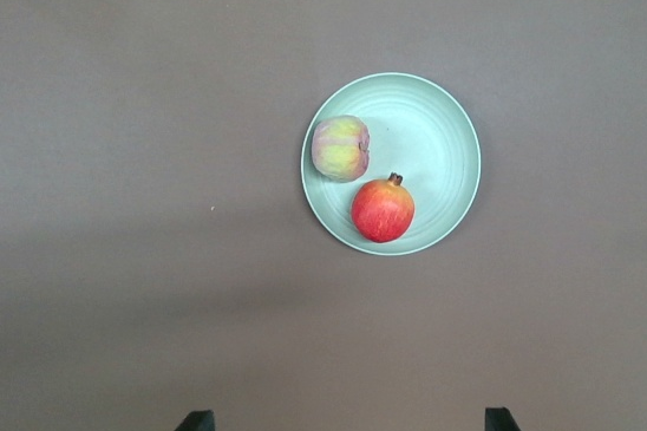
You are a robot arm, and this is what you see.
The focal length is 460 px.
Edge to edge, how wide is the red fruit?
7.3 centimetres.
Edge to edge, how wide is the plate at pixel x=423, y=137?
22.5 centimetres.
